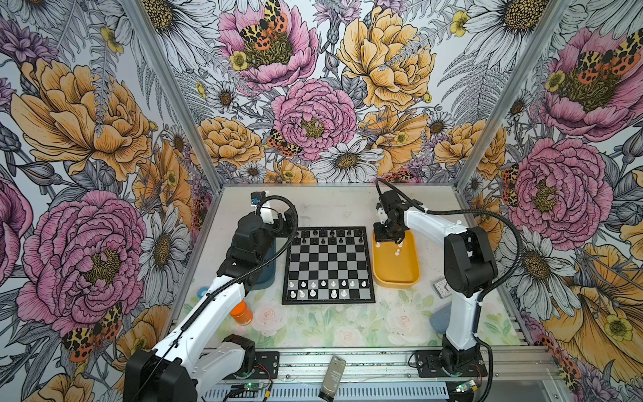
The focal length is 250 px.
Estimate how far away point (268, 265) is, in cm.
54.5
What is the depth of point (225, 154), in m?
1.141
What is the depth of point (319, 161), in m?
1.177
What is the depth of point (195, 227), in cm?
108.4
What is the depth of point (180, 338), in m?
0.432
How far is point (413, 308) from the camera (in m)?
0.871
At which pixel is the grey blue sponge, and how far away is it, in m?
(440, 319), 0.834 m
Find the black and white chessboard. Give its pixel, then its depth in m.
(335, 267), 0.939 m
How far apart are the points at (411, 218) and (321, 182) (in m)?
0.654
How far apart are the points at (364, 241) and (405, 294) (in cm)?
24.3
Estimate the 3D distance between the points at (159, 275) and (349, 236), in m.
0.680
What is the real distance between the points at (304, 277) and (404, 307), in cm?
36.1
